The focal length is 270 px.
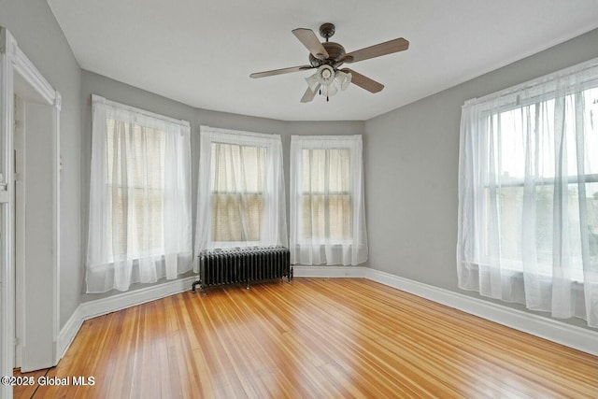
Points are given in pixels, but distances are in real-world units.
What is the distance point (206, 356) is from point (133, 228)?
194 centimetres

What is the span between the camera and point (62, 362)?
223 cm

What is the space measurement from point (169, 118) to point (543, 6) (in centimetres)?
405

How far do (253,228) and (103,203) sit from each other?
2.14 m

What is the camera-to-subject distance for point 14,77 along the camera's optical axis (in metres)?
1.71

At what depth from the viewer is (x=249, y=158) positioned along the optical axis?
15.2 feet

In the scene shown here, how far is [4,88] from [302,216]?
3.87 meters

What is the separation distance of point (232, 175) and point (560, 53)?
4143mm

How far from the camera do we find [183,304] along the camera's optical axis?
3.54 metres

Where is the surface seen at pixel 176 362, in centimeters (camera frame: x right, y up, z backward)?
(-100, -132, -222)

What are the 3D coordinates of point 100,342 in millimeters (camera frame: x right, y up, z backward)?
(-1850, -1332, -2545)

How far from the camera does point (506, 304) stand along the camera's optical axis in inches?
117

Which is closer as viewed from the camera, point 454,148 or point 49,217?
point 49,217

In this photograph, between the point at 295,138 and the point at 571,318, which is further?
the point at 295,138

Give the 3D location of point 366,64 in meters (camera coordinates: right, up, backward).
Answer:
(0.72, 1.43, -2.90)

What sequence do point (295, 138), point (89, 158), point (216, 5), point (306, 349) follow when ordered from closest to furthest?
point (216, 5)
point (306, 349)
point (89, 158)
point (295, 138)

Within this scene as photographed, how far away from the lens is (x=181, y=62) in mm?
2850

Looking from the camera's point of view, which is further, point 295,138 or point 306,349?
point 295,138

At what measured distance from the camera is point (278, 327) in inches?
113

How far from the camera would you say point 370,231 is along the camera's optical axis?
15.9ft

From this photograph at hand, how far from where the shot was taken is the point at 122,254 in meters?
3.27

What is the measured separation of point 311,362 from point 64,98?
319 cm

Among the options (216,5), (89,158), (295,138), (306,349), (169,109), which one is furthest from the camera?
(295,138)
